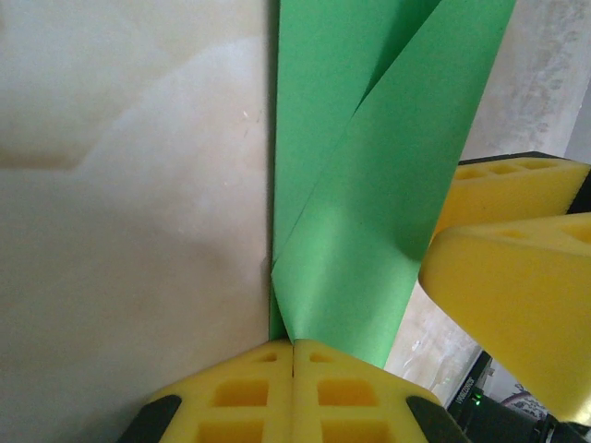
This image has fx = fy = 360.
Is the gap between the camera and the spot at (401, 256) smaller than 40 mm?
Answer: No
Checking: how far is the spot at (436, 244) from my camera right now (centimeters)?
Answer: 7.9 cm
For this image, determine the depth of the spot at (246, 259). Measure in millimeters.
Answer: 73 mm
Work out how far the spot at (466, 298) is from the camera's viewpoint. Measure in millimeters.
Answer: 75 mm
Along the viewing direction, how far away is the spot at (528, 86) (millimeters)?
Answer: 208 mm
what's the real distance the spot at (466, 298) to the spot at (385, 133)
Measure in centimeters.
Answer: 4.0 cm
